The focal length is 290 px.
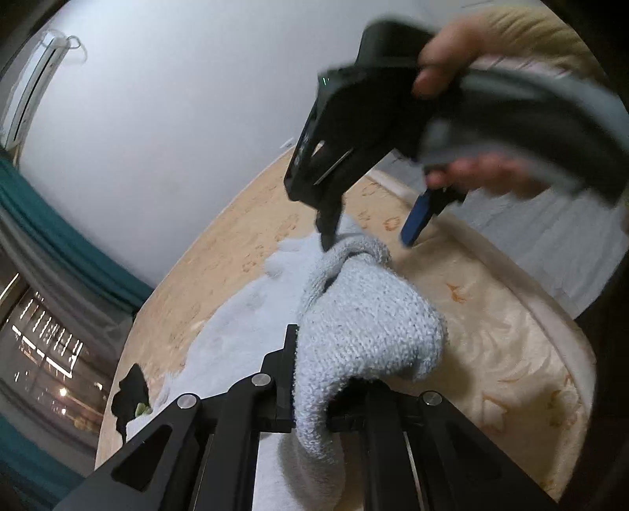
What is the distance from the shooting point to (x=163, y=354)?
1.634 feet

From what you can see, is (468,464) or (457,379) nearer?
(468,464)

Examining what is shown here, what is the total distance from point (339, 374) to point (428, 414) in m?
0.025

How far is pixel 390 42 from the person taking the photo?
107 mm

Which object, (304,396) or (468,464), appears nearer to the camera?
(468,464)

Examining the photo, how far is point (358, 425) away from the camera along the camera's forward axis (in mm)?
69

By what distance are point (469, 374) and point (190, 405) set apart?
15.6cm

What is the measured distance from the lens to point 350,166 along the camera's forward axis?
159 mm

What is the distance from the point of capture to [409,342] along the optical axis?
2.90 inches

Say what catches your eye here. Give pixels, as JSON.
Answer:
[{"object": "pale blue sweater", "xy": [236, 334]}]

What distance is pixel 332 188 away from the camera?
172mm

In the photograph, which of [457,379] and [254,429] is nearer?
[254,429]

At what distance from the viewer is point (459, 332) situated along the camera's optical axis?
0.175 m

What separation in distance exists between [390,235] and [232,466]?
25.8cm

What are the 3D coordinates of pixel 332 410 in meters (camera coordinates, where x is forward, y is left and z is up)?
(0.071, -0.004, -0.038)

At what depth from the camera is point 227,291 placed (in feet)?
1.511

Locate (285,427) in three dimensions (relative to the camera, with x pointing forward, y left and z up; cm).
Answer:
(6.9, 0.8, -4.2)

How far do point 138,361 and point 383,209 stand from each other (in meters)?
0.647
